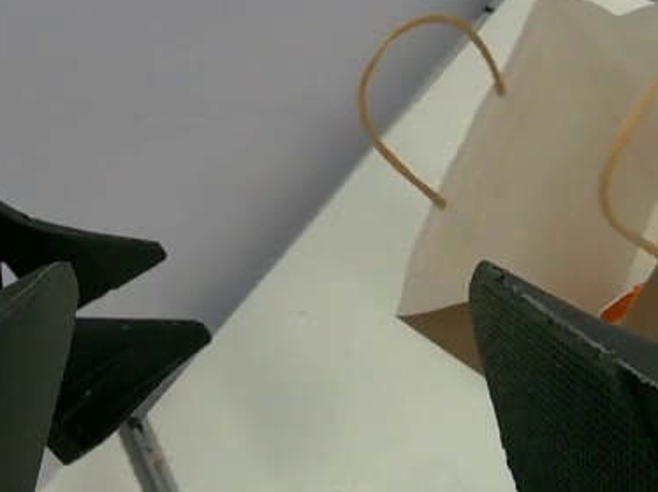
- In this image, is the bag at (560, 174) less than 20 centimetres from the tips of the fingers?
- No
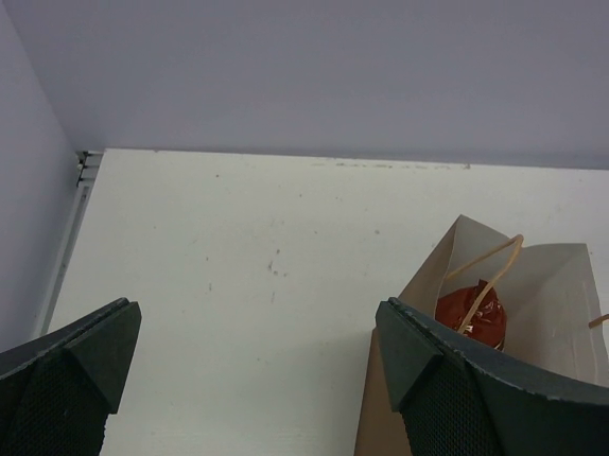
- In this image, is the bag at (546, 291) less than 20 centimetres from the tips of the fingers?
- No
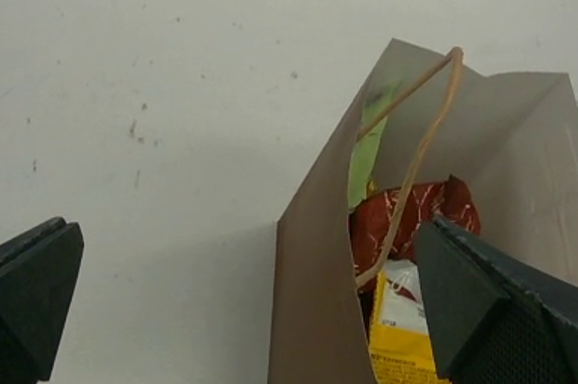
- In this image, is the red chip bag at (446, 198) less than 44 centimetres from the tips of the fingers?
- Yes
